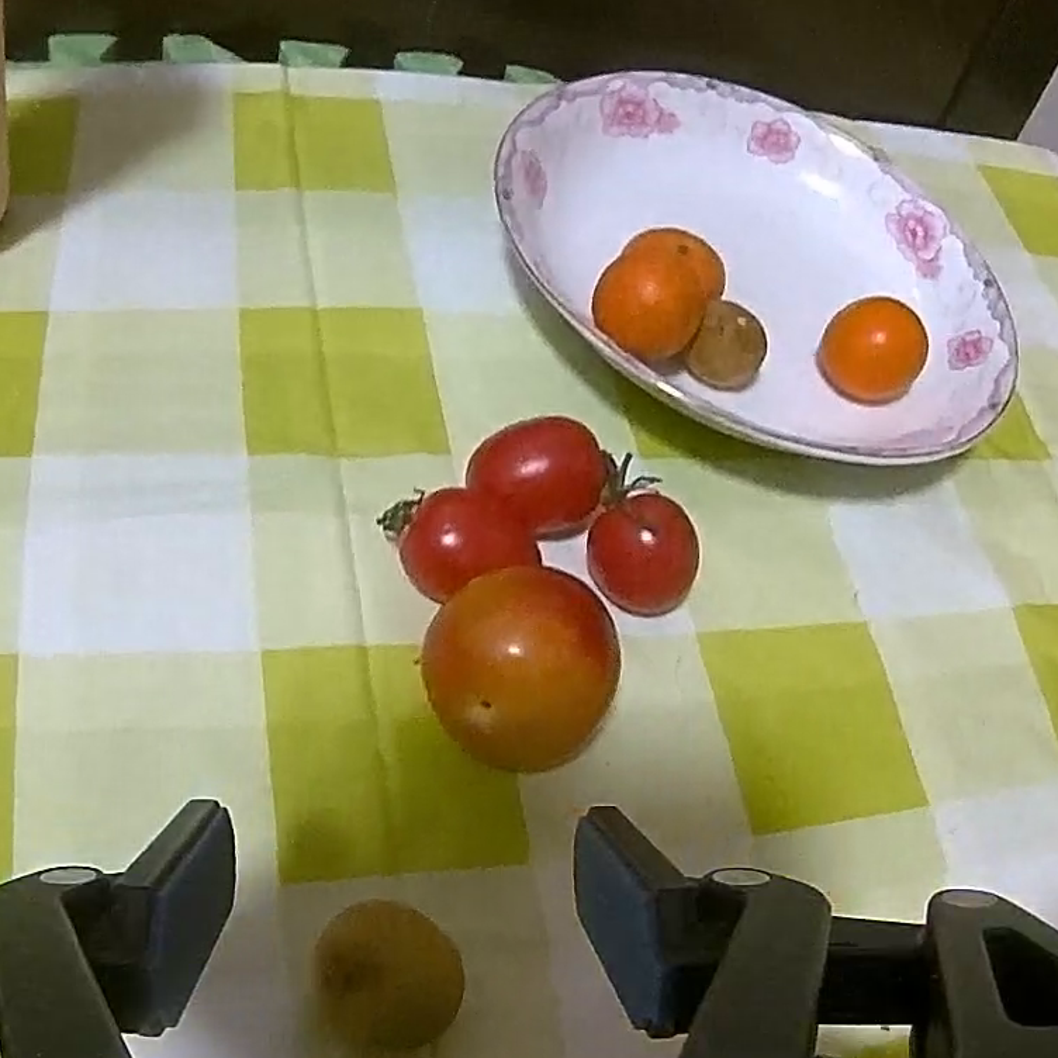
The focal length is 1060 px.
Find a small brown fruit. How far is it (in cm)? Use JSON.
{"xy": [389, 970], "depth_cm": 17.9}
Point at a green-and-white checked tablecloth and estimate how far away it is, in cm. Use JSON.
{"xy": [132, 394], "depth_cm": 26.6}
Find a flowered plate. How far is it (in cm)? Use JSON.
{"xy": [640, 123], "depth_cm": 34.0}
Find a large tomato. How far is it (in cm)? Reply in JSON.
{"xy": [522, 668], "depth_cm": 20.6}
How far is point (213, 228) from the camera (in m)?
0.305
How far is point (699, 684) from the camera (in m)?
0.250
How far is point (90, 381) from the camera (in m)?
0.266
